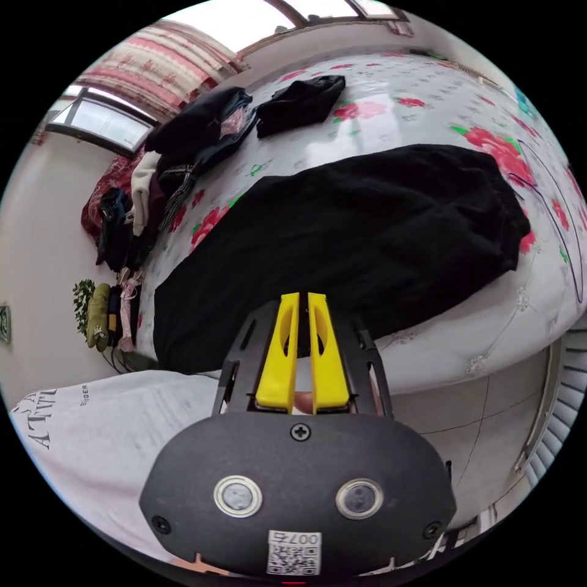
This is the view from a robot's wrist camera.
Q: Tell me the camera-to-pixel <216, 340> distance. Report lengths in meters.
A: 0.310
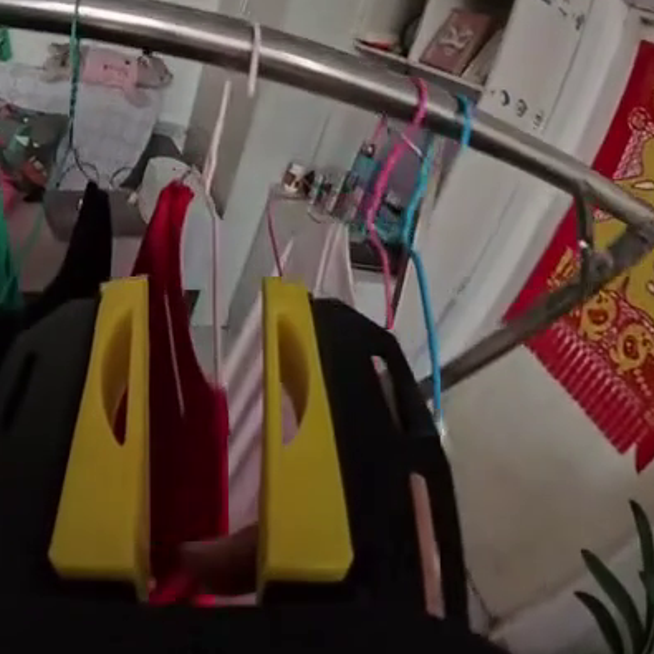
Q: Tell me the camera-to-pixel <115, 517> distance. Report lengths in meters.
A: 0.061
